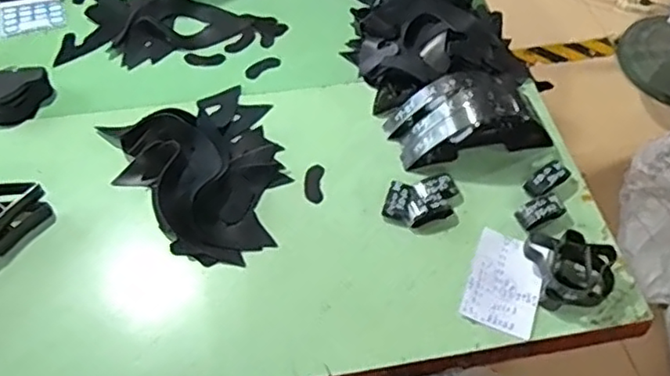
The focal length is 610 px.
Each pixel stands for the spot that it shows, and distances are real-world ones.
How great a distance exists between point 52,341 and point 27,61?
52.0 centimetres

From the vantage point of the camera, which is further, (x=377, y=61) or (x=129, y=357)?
(x=377, y=61)

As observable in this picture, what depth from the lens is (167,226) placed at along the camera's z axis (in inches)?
35.42

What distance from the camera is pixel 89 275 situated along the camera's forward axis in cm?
85.6

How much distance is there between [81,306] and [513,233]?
63.8 cm

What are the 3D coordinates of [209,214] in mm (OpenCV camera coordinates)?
(-188, 39, 916)

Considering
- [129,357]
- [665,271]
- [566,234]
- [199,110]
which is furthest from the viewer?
[665,271]

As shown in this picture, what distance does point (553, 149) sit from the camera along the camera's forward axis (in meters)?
1.04

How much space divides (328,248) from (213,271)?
6.78 inches

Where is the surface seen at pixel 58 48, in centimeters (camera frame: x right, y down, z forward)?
(-49.9, -25.2, 109.5)

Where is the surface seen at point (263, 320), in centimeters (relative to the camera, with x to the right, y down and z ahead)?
(-10.0, 18.5, 85.7)

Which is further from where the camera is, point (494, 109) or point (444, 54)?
point (444, 54)

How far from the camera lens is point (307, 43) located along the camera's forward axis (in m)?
1.18

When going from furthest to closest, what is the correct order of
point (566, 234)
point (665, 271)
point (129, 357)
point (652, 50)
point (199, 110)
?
point (652, 50)
point (665, 271)
point (199, 110)
point (566, 234)
point (129, 357)

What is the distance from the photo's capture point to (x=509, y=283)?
35.54 inches

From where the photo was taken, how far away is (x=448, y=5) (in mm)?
1070

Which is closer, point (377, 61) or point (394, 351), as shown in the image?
point (394, 351)

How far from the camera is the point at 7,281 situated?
2.736 feet

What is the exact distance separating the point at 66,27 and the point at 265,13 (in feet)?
1.23

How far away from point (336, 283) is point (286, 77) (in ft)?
1.38

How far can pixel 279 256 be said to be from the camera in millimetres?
911

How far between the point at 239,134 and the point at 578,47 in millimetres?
1660

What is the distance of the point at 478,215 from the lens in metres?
0.96
